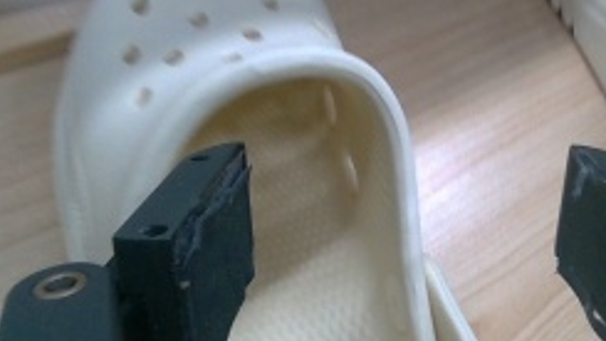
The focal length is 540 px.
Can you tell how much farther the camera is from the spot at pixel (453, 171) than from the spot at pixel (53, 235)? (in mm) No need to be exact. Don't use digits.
thirty-five millimetres

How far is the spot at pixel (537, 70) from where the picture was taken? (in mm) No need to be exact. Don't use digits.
two hundred eighty-four millimetres

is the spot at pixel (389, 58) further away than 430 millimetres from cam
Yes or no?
no

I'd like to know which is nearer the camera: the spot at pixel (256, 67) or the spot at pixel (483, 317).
the spot at pixel (256, 67)

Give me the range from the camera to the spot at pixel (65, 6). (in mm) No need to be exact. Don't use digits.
two hundred sixty-one millimetres

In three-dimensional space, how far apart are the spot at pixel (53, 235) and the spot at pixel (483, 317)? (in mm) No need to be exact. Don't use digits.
one hundred sixty-two millimetres

